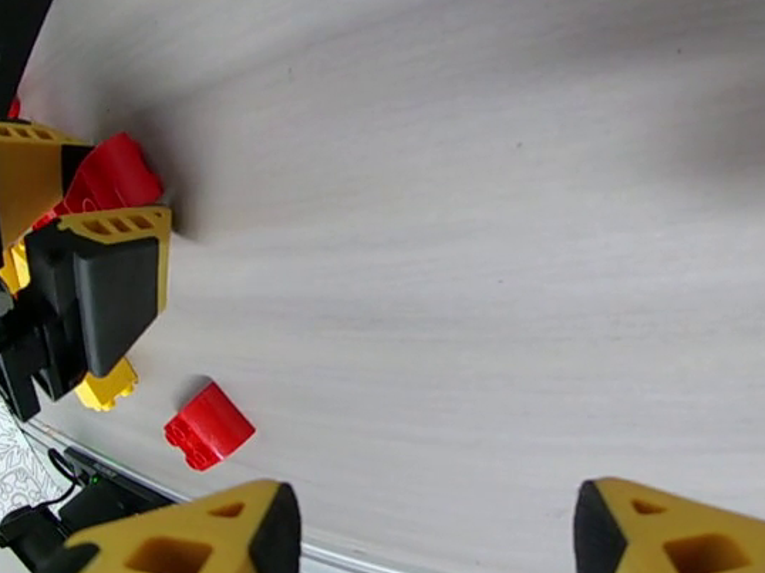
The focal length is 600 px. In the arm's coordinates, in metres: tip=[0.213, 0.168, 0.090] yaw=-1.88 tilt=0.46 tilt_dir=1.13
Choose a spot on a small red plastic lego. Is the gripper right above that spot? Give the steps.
Small red plastic lego: at (208, 428)
Spot straight below the gripper: (590, 287)
Error right in the picture ≈ -0.160 m
Error up in the picture ≈ -0.111 m
Picture right, in the arm's axes = (cos(yaw), sin(yaw)) = (cos(-1.88), sin(-1.88)) = (-0.304, -0.953)
Picture up, in the arm's axes = (-sin(yaw), cos(yaw)) = (0.953, -0.304)
Move = error right · picture right + error up · picture up = -0.160 · (-0.304, -0.953) + (-0.111) · (0.953, -0.304) = (-0.057, 0.186) m
Goal = tip + move = (0.213, 0.168) + (-0.057, 0.186) = (0.156, 0.354) m
Length of the move = √((-0.057)² + 0.186²) = 0.195 m
Lined up (within 0.02 m)? 0.195 ≥ 0.02, so no
